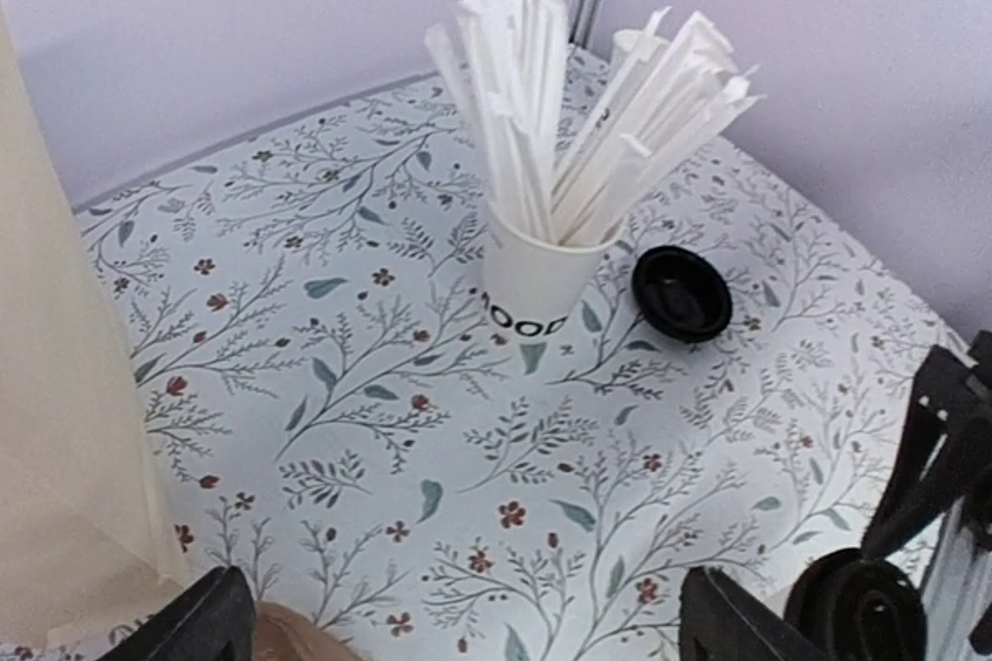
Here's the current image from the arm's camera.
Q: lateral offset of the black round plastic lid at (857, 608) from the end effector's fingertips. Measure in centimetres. right 17.0
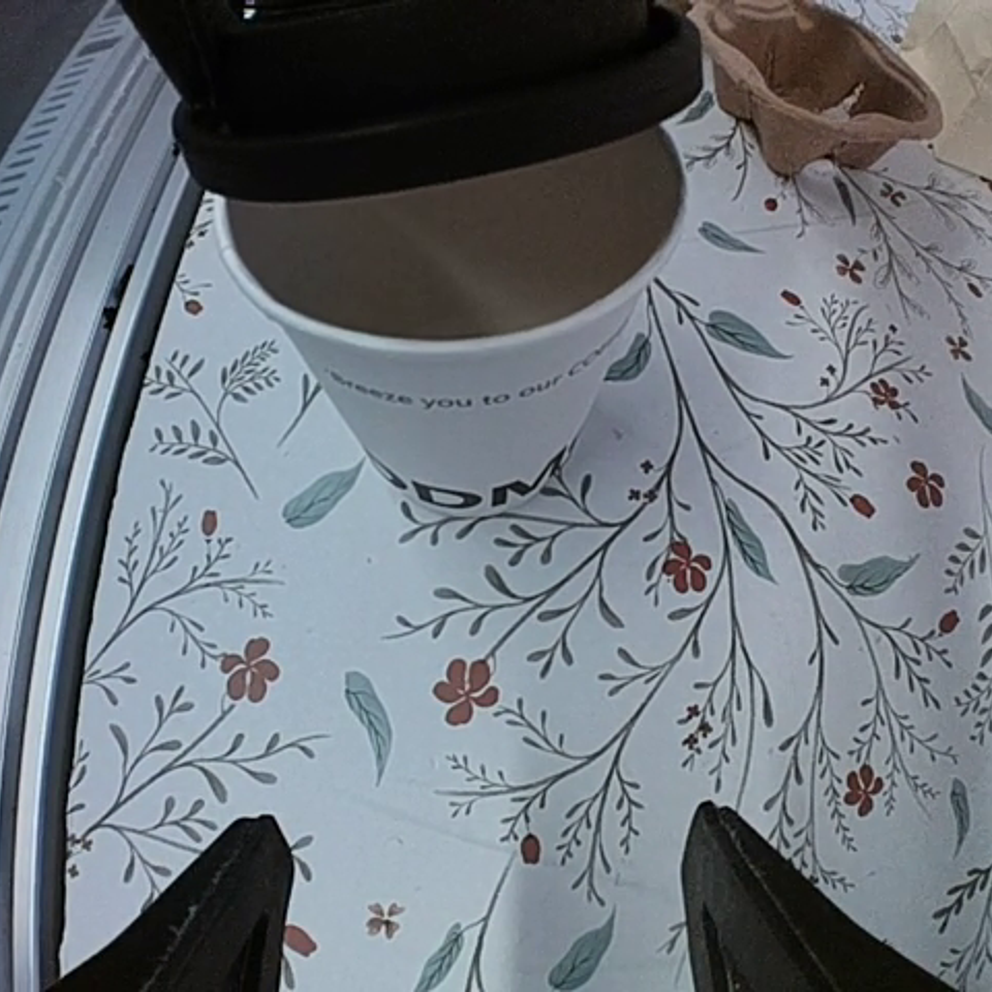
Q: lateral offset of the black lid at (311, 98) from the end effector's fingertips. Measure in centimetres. left 2.1
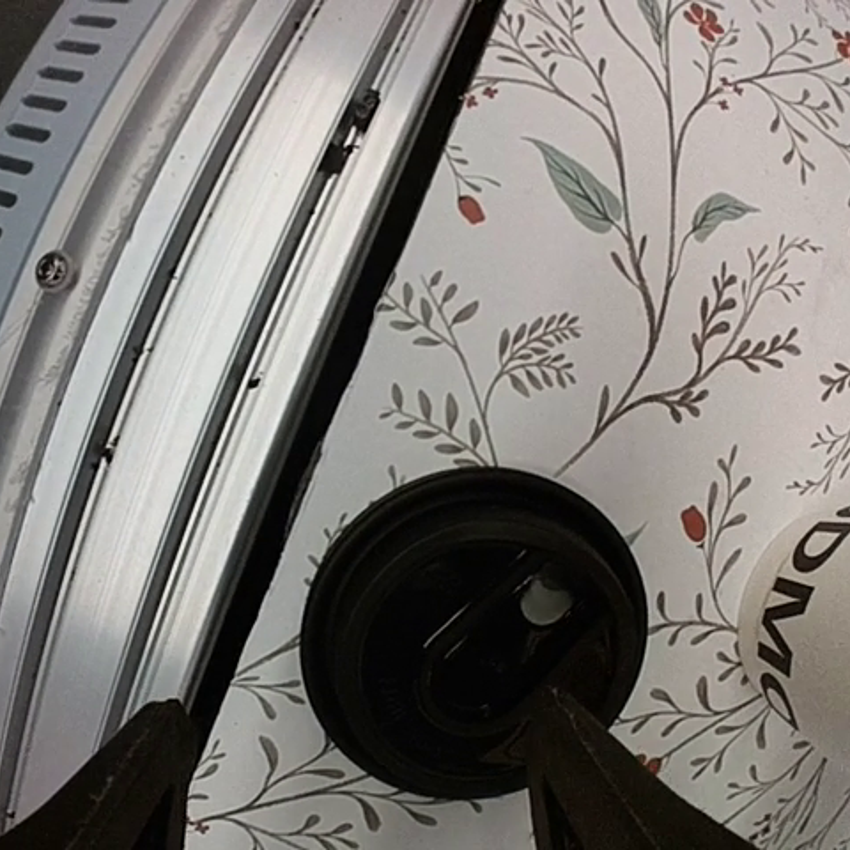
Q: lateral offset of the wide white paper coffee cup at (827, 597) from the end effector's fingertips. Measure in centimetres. right 11.0
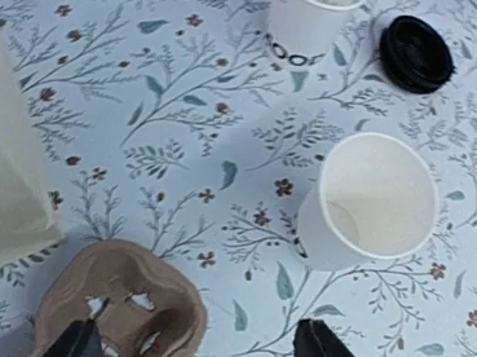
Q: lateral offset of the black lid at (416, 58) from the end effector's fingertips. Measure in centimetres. right 24.1
